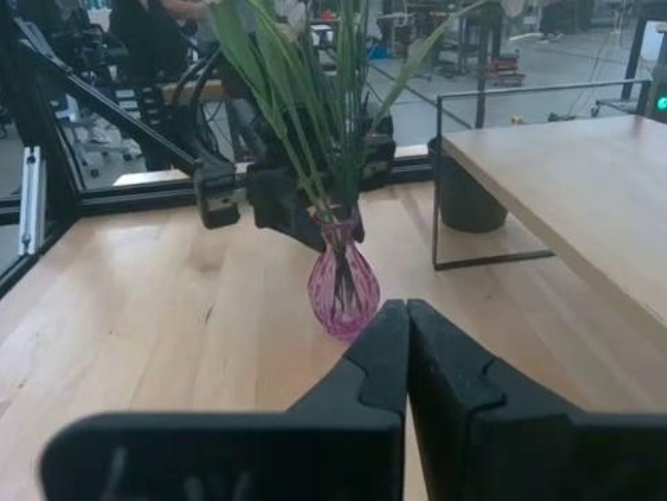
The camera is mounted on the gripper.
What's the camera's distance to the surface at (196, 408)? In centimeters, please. 33.8cm
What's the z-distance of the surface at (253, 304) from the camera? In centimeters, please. 44.7cm
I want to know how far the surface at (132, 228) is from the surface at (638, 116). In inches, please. 23.8in
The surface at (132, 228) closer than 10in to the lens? No
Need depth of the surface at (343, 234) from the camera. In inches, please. 14.1in
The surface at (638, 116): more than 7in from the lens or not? Yes
